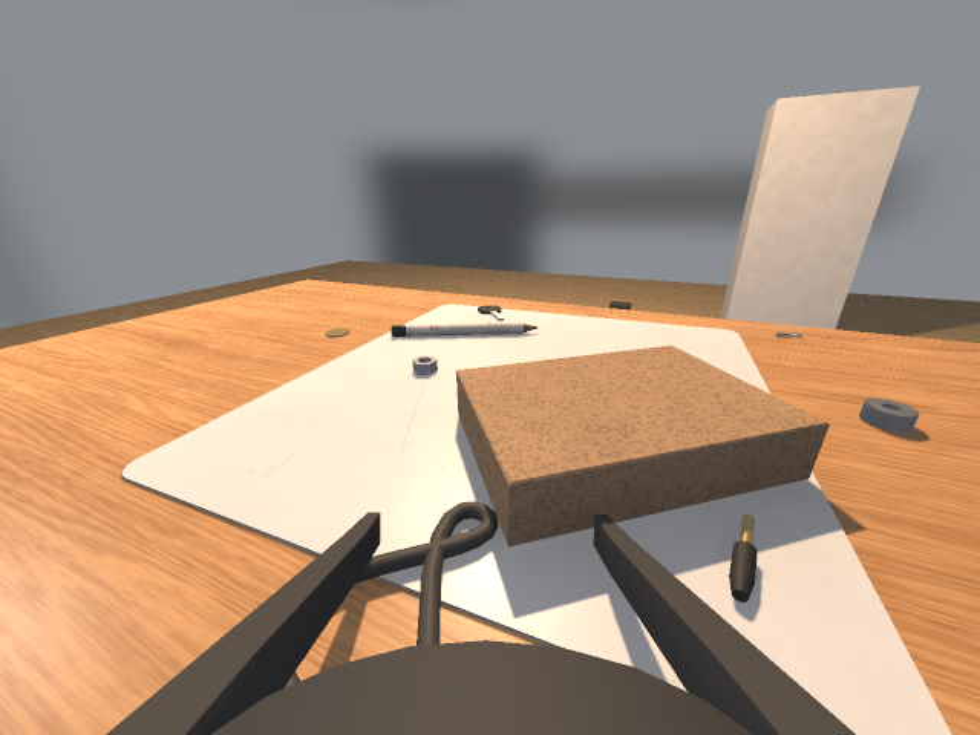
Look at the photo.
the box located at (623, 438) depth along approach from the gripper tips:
14 mm
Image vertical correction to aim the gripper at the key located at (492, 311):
up
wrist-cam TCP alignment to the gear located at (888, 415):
right: 218 mm, then up: 32 mm
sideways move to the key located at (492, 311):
right: 4 mm
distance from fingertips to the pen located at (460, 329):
241 mm
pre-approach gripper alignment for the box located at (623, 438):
right: 55 mm, then up: 30 mm
